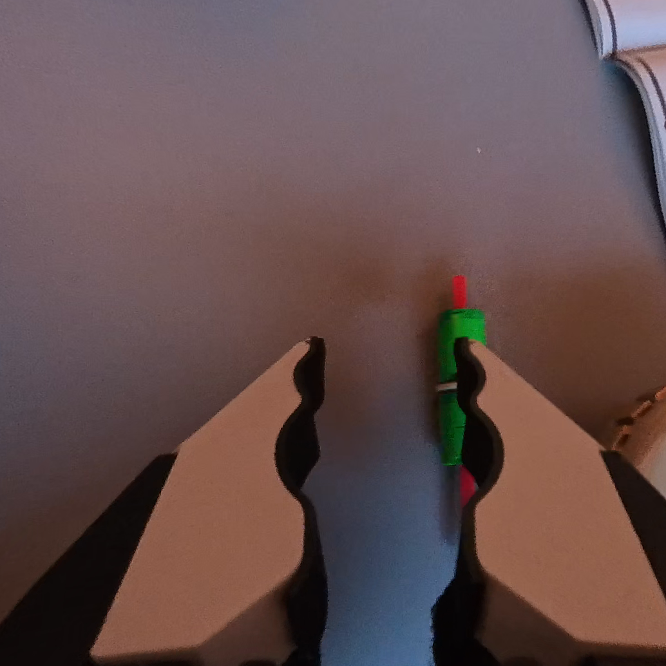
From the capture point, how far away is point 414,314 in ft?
0.585

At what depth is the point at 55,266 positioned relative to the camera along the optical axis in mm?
168

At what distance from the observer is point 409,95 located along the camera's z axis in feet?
0.656

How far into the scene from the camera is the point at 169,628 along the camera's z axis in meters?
0.064

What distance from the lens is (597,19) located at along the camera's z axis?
0.215 metres

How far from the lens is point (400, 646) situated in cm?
15.0

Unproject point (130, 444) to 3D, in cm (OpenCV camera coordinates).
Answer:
(-5.7, 3.4, 15.7)

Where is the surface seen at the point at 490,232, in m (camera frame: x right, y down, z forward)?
(0.060, -0.035, 0.190)

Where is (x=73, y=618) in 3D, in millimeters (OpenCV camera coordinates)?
(-32, 37, 68)

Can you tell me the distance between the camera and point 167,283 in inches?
6.74

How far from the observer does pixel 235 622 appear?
6.4 centimetres

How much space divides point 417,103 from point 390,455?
12.9 centimetres

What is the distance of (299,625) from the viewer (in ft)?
0.231
